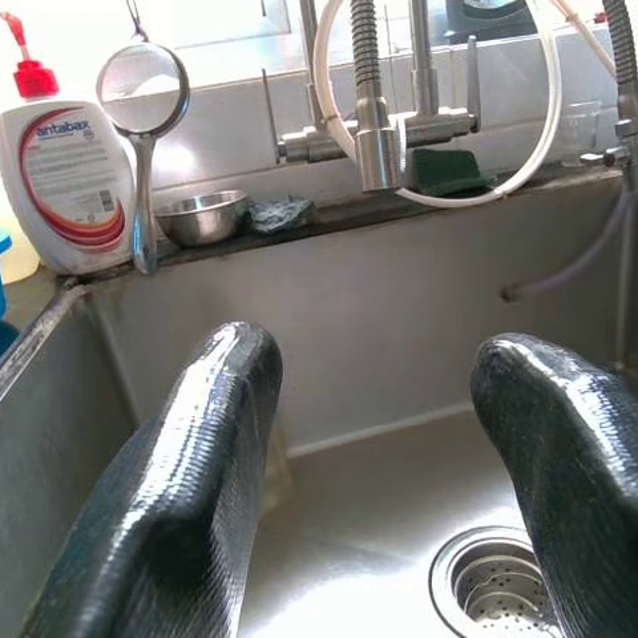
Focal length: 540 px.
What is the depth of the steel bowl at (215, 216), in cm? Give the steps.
Actual size: about 7.3 cm
Endpoints: (164, 229), (246, 209)
Apparent size = sqrt((246 - 164)^2 + (229 - 209)^2) = 84 px
Distance from the camera = focal length * actual size / apparent size = 540 * 7.3 / 84 = 46.9 cm
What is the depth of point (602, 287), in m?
0.58
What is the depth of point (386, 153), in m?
0.29
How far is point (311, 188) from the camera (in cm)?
52.2
